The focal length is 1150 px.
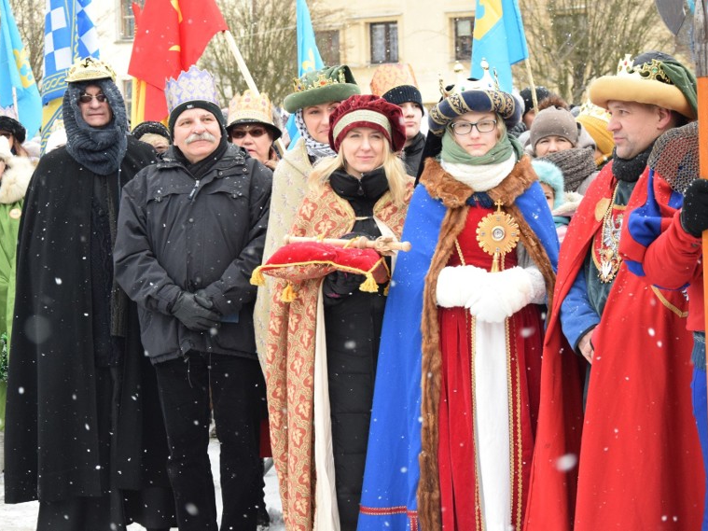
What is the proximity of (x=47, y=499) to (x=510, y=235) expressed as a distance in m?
2.79

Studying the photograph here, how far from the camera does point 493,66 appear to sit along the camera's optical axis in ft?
28.2

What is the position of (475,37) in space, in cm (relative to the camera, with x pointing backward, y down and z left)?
(-878, -173, -92)

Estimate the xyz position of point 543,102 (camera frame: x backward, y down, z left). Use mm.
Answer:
(-7369, -1044, -1211)

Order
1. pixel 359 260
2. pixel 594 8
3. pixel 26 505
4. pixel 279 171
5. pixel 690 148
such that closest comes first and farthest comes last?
pixel 690 148, pixel 359 260, pixel 279 171, pixel 26 505, pixel 594 8

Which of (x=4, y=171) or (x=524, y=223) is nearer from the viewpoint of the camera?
(x=524, y=223)

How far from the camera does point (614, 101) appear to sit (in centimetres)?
414

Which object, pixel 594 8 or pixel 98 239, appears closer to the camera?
pixel 98 239

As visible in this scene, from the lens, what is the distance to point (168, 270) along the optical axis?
5.51 metres

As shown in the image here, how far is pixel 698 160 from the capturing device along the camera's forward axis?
362 cm

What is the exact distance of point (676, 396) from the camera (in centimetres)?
404

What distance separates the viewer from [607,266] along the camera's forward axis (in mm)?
4284

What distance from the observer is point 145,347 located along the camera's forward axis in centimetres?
553

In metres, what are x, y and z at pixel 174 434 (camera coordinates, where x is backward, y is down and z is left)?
(-5.49, 0.81, 0.86)

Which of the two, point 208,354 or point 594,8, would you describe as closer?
point 208,354

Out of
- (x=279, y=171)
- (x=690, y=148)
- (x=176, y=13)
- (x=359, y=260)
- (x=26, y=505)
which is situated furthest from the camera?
(x=176, y=13)

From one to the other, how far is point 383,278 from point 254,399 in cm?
111

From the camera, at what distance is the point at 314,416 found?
5.01m

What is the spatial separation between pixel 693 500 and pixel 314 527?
1704 millimetres

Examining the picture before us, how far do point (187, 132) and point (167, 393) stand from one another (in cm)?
127

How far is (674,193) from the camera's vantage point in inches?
150

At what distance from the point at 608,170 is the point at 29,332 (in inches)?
127

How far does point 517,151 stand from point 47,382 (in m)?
2.73
